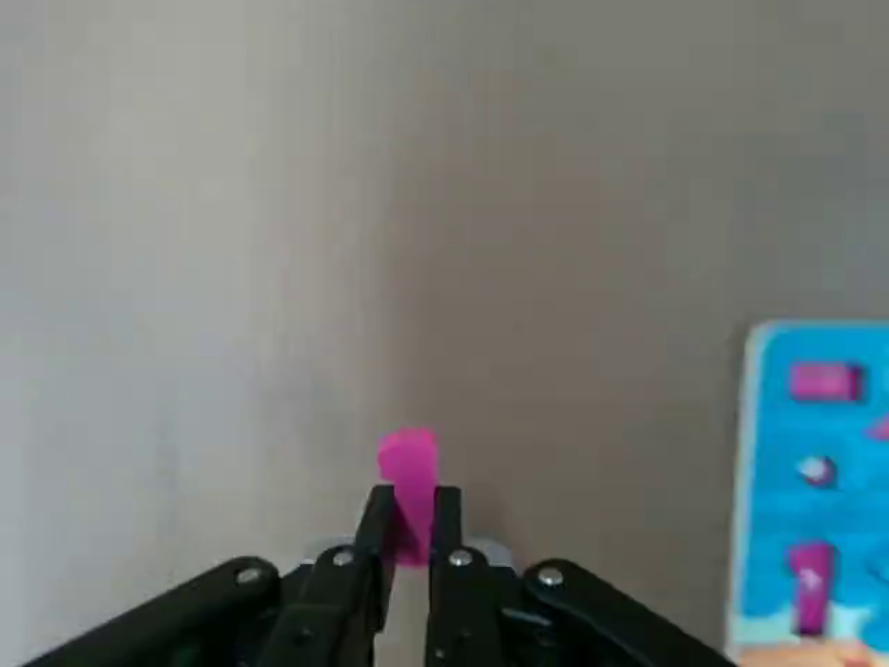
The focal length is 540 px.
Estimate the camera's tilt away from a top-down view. About 8 deg.
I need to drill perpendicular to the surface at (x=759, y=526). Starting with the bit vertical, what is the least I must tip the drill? About 3 deg.
